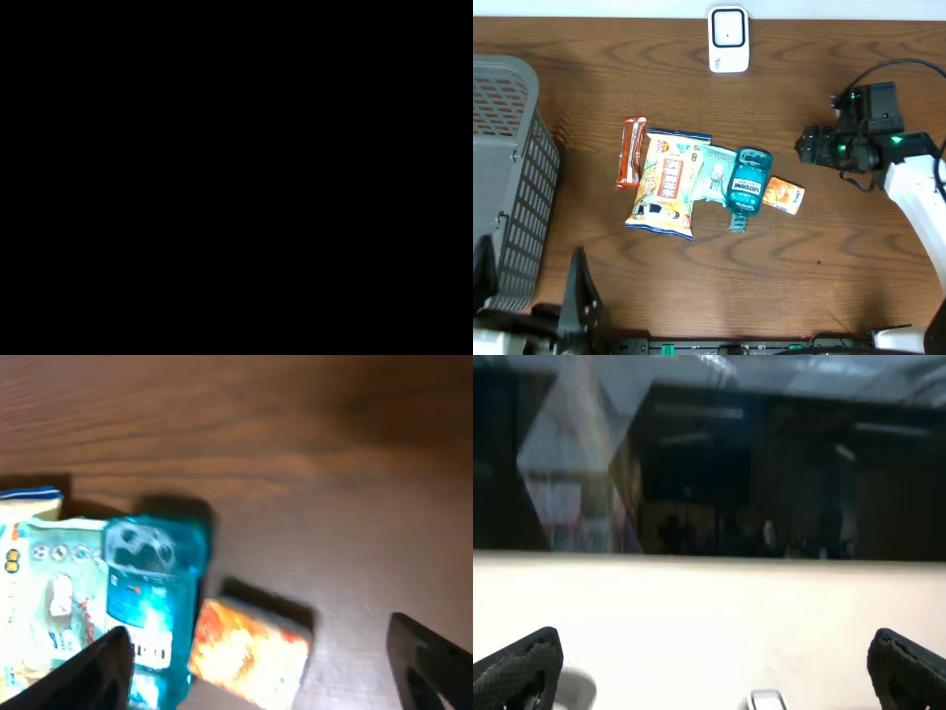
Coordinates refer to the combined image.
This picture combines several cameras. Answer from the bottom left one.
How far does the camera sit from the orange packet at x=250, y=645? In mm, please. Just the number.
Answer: 188
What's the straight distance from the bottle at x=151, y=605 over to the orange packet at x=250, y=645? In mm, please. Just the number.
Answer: 65
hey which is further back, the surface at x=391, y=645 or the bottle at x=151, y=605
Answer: bottle at x=151, y=605
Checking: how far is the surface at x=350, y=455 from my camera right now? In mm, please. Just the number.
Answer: 187
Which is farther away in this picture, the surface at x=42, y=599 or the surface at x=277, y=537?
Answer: surface at x=42, y=599
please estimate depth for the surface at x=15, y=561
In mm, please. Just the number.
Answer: 248
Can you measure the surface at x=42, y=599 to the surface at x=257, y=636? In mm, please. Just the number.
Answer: 165
